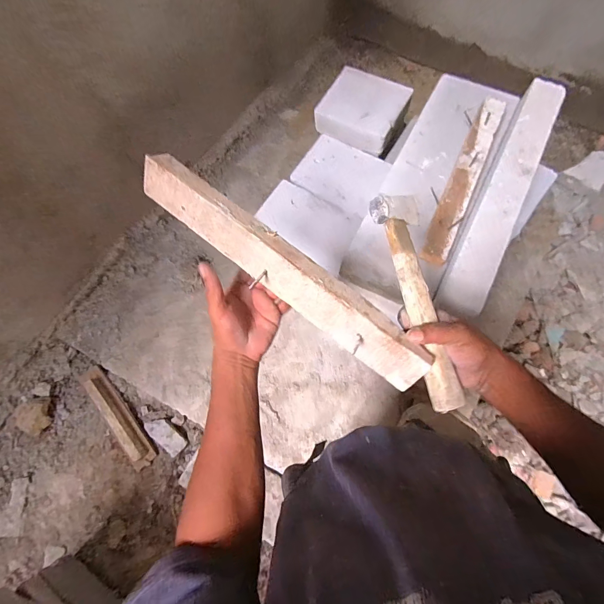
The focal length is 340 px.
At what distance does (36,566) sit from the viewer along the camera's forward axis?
1067 millimetres

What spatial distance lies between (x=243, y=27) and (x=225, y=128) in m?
0.398

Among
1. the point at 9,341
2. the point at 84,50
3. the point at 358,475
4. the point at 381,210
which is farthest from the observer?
the point at 9,341

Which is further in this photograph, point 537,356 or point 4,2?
point 537,356

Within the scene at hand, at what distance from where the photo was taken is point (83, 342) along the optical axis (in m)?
1.321

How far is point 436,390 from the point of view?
38.6 cm

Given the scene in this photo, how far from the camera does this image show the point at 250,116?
1.603 m

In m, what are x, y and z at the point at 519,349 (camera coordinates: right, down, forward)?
(0.835, 0.181, 1.306)

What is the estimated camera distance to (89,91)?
3.729ft

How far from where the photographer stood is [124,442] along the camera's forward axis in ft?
3.940

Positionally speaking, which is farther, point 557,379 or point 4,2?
point 557,379

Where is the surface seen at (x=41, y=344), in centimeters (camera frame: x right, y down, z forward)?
(-100.1, 16.5, 130.8)

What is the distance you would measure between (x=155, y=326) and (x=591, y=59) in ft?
7.268

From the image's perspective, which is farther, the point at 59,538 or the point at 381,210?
the point at 59,538

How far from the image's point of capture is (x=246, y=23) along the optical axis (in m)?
1.443

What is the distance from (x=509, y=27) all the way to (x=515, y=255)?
119.6 cm

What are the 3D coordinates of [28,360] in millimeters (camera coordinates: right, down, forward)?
(-1030, 219, 1282)

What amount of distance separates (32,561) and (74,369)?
2.021 feet

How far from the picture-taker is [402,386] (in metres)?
0.393

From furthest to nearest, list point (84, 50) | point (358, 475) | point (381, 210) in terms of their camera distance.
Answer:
point (84, 50), point (381, 210), point (358, 475)

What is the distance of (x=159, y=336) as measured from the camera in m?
1.345

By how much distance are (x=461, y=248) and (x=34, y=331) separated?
1.479 meters

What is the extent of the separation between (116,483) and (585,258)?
6.494ft
